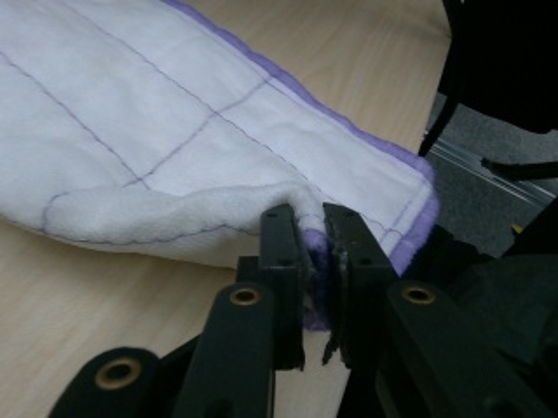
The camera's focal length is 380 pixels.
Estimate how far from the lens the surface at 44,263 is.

I'd say 0.116 meters.

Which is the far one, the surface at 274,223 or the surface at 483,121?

The surface at 483,121 is deeper.

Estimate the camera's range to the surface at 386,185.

About 0.139 meters from the camera.

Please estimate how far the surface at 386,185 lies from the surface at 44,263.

Best guess: 0.117 meters.

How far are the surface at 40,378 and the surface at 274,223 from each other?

Around 0.075 meters.

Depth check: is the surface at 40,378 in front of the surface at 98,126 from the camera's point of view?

yes

